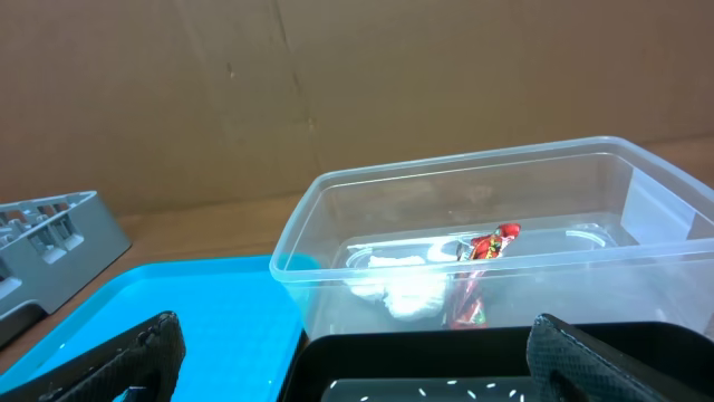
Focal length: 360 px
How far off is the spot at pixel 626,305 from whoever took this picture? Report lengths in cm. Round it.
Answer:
24cm.
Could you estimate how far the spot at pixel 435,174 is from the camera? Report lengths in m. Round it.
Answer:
0.40m.
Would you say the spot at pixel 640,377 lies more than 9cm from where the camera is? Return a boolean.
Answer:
False
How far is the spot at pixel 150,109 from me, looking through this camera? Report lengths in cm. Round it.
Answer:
62cm.
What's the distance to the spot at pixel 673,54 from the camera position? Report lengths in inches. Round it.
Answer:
19in.
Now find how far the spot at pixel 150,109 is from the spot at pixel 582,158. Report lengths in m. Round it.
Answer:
0.65m.
